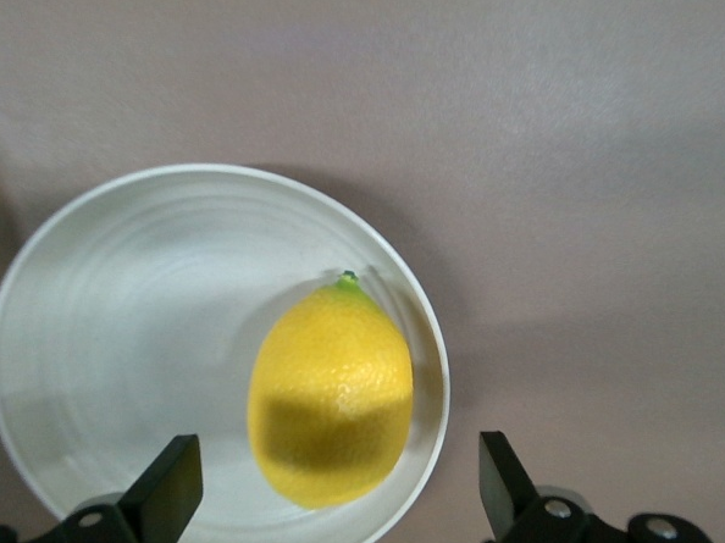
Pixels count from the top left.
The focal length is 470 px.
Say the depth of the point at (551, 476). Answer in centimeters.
It's about 24.9 cm away.
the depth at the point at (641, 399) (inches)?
Somewhere near 9.3 in.
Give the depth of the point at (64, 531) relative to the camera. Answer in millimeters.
101 mm from the camera.
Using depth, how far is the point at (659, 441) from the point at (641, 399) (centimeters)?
Around 2.7 cm, point to point.
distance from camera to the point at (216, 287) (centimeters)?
That's 22.5 cm.
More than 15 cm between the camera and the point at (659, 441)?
Yes
